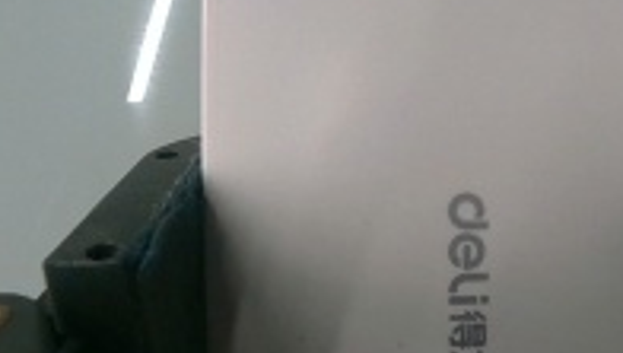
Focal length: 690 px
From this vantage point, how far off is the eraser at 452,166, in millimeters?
About 84 mm.
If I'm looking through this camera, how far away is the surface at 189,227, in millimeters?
Close to 84 mm.
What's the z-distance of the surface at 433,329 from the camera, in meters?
About 0.084 m.
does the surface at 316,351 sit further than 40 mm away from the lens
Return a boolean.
True
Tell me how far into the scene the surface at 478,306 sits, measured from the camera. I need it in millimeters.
Depth: 84 mm.
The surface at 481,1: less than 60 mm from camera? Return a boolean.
False
